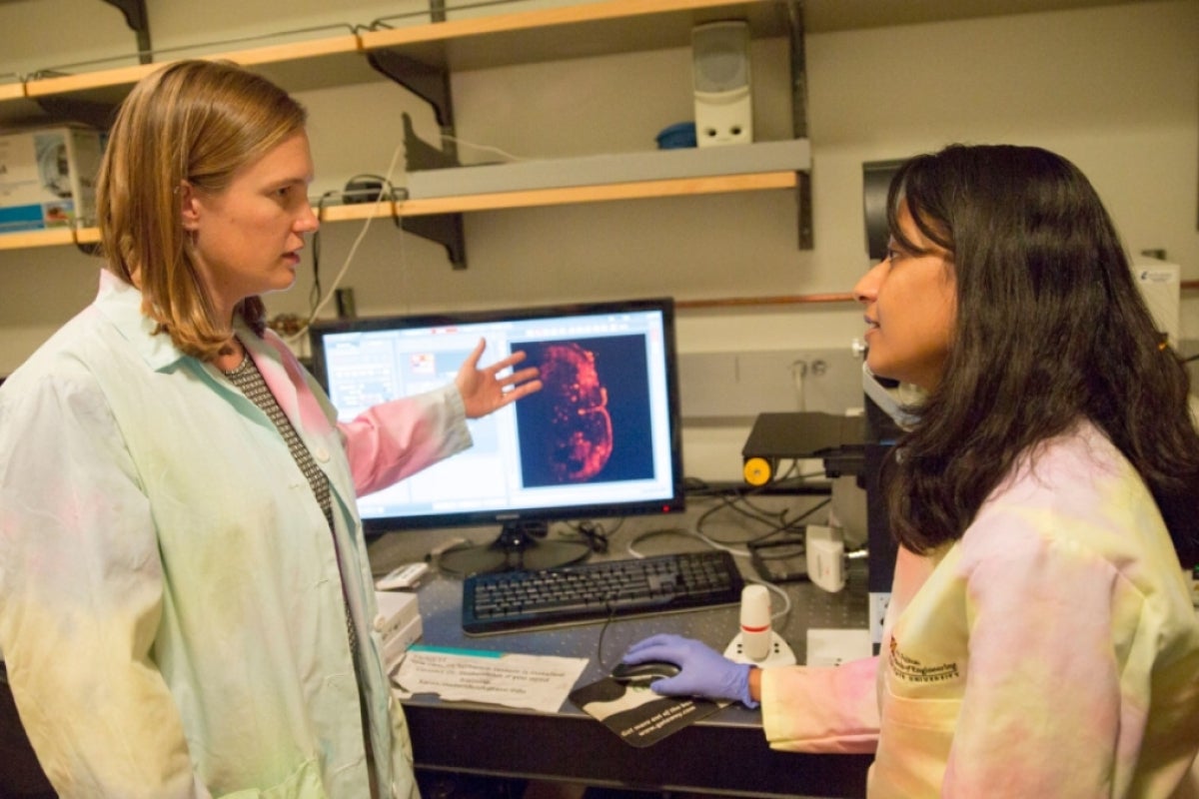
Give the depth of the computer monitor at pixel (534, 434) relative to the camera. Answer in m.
1.879

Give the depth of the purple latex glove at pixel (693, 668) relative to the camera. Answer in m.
1.501

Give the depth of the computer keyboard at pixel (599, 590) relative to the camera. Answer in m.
1.734

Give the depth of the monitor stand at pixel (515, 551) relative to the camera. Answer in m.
1.940

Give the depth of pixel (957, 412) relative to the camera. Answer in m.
1.187

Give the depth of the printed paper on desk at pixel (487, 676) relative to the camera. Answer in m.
1.566

